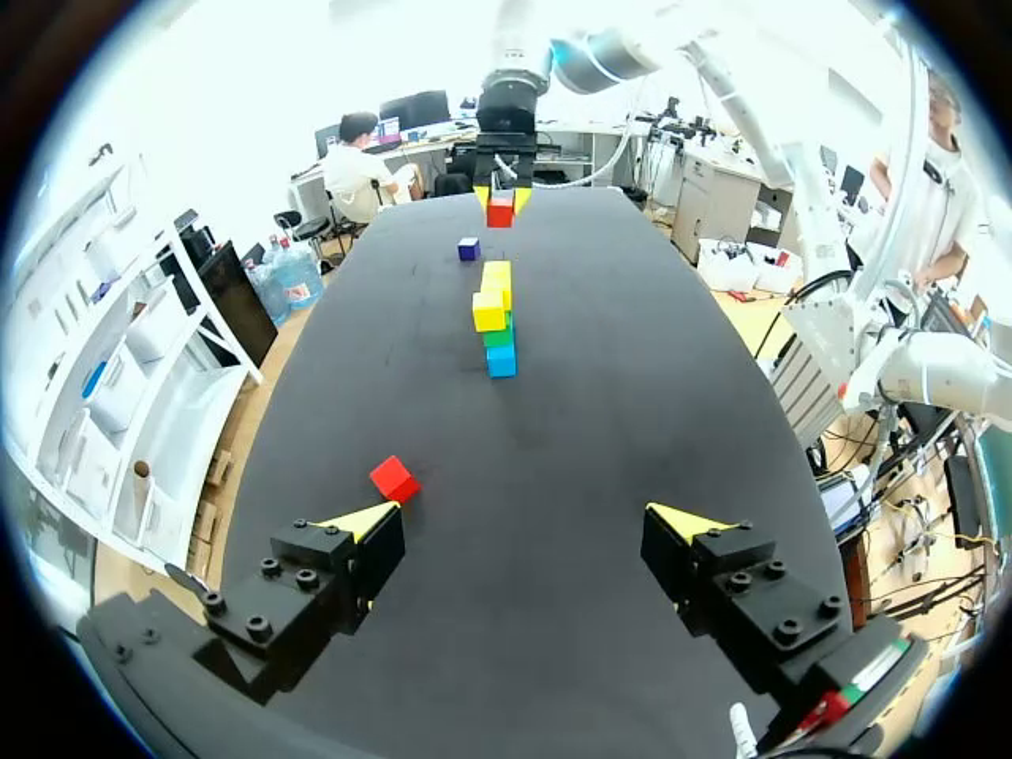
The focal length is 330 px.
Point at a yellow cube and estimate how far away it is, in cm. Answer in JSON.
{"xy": [486, 304], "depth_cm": 32.6}
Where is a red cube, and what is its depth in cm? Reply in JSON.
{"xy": [391, 475], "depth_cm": 27.8}
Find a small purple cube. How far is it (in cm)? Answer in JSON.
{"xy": [468, 249], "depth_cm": 53.8}
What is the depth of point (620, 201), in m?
0.749
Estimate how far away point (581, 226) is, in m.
0.637
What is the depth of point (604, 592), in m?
0.230
